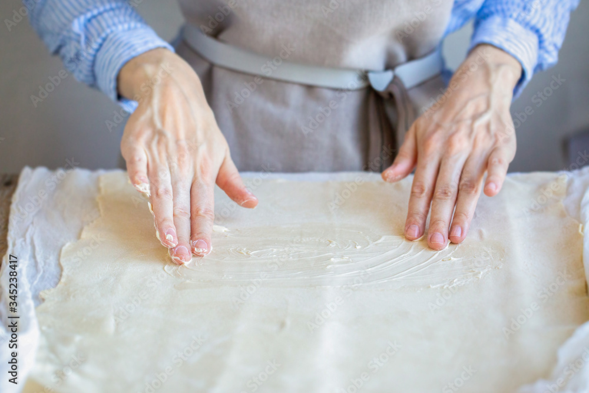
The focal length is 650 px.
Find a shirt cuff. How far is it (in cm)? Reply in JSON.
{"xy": [120, 56], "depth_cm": 64.3}
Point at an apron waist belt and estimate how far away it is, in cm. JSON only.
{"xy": [311, 72], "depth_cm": 69.3}
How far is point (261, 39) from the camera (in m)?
0.663
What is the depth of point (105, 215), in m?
0.604
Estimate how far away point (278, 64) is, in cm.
69.2
